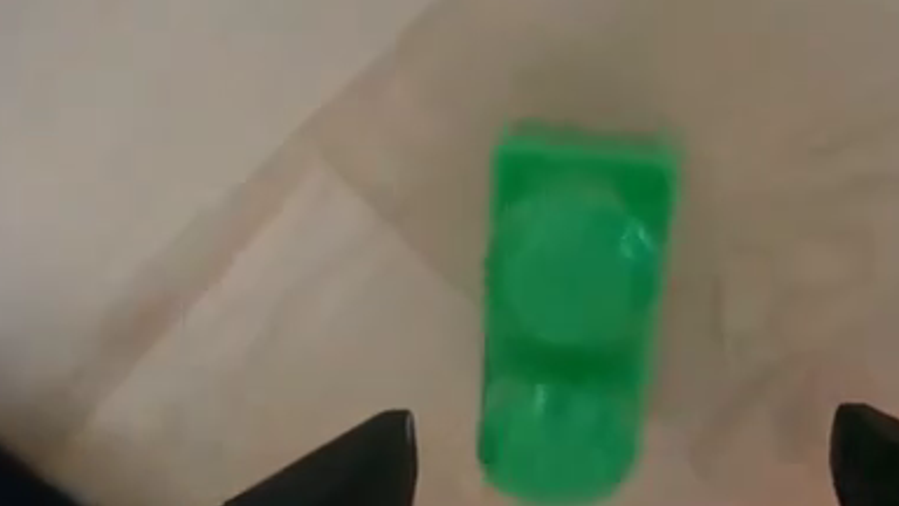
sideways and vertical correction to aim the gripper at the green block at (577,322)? Left 0.6 cm, up 1.6 cm.
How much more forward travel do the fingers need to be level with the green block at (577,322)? About 0.8 cm.
